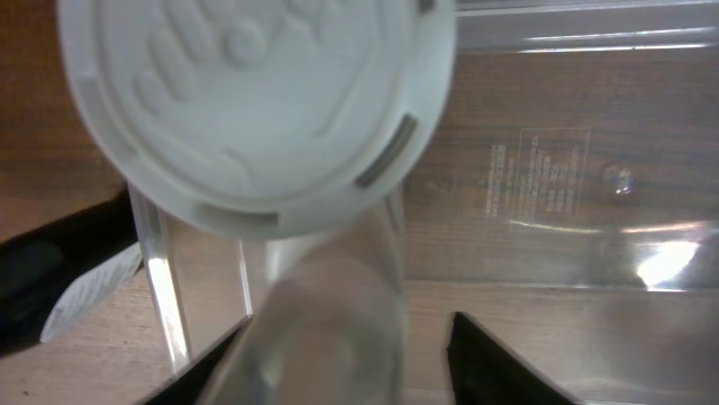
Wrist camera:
How far do the fingertips need to slide left or right to match up with the dark bottle at [69, 262]? In inches, please. Format: JSON Positive means left.
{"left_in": 4.6}

would 0.94in of forward travel leave the gripper short of the dark bottle at [69, 262]
Format: JSON
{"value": true}

